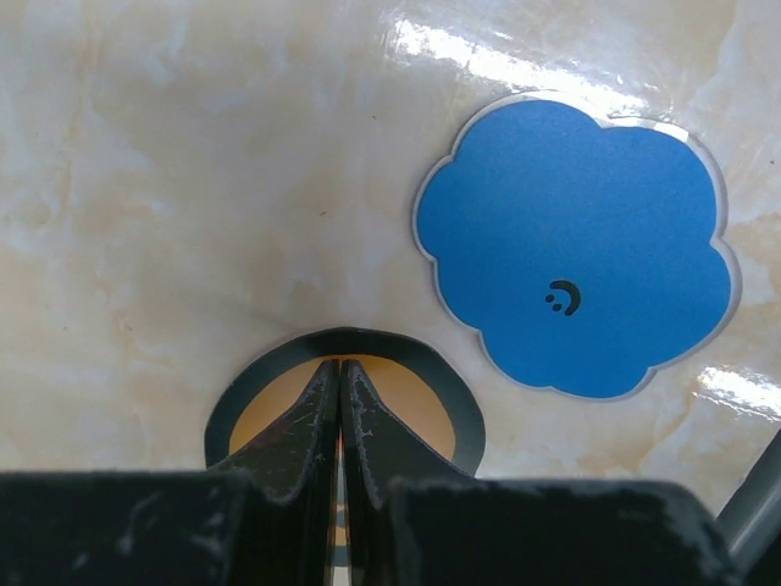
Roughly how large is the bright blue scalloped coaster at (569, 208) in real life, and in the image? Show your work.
Actual size ≈ 8.7 cm
Edge pixels: (415, 215), (734, 285)
Apparent size = √((734 - 415)² + (285 - 215)²) = 327 px
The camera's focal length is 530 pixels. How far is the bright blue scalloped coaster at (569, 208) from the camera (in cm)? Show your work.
Distance from the camera = focal length · actual size / apparent size = 530 · 8.7 / 327 = 14.1 cm
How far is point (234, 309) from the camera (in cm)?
15.2
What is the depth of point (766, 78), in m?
0.123
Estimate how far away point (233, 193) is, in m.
0.141
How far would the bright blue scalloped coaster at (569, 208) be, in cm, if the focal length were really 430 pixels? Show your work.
Distance from the camera = focal length · actual size / apparent size = 430 · 8.7 / 327 = 11.4 cm
